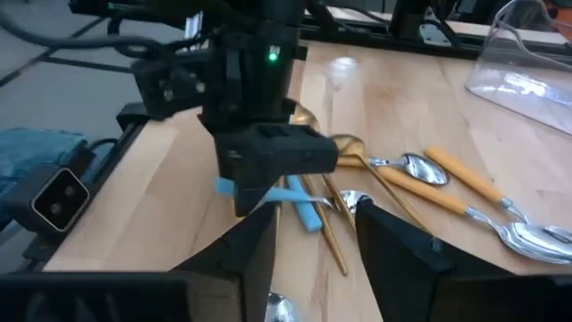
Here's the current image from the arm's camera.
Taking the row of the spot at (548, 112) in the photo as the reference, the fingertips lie below it.
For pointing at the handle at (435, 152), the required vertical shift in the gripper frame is down.
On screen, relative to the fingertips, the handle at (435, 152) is higher.
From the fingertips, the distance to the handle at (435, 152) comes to 288 millimeters.
